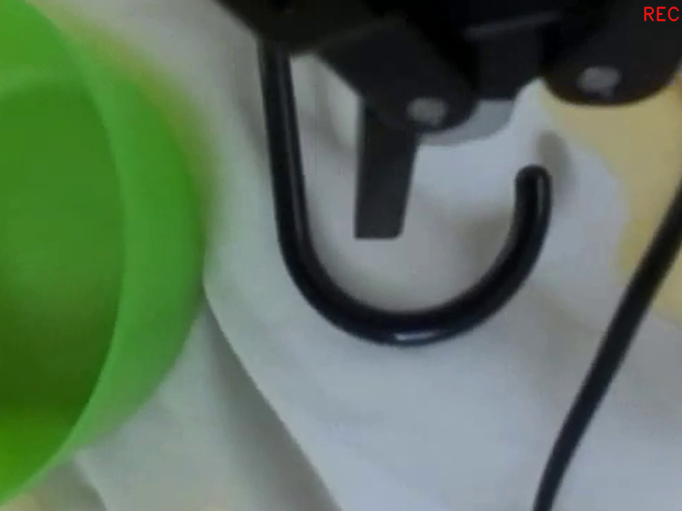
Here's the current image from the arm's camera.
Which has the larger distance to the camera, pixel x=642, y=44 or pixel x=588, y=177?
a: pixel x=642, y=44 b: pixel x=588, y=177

b: pixel x=588, y=177

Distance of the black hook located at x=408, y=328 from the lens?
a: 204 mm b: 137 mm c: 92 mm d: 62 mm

a: 204 mm

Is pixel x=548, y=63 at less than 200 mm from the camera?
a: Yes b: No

a: Yes

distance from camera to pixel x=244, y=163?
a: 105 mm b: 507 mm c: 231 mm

c: 231 mm

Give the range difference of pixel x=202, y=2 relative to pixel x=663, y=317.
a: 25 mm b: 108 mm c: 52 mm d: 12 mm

c: 52 mm

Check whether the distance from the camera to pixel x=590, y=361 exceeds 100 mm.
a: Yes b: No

a: Yes

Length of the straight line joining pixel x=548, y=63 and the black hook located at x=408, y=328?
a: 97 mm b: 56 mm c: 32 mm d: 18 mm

a: 97 mm

